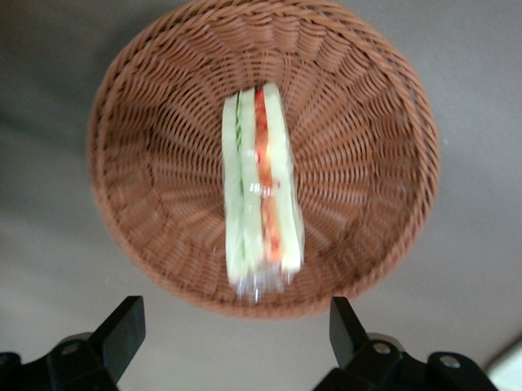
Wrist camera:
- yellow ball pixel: Not visible.
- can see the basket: True.
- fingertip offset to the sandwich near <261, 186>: Right 1.1 cm, then up 5.1 cm, then forward 7.0 cm.
